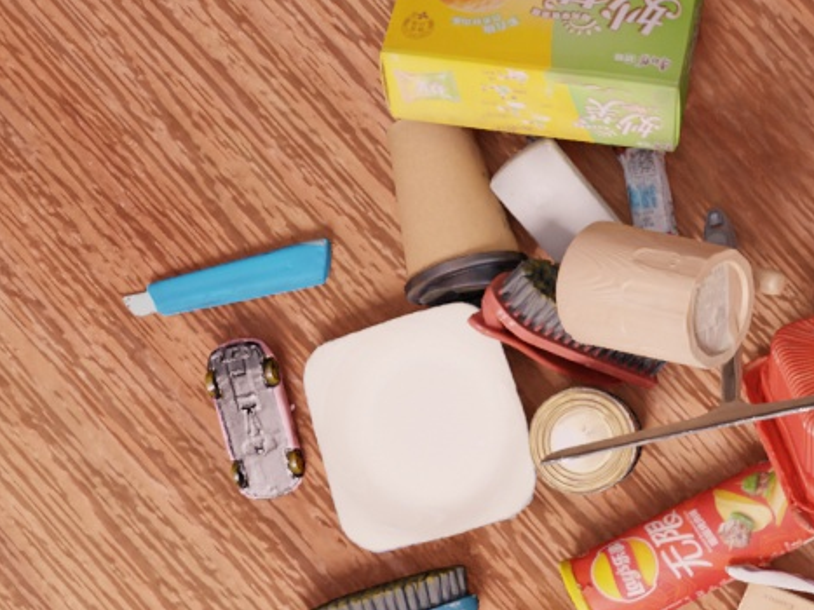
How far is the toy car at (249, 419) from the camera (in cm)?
119.7
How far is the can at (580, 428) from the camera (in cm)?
113.7
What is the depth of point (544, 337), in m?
1.099
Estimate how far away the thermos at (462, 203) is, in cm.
115.9
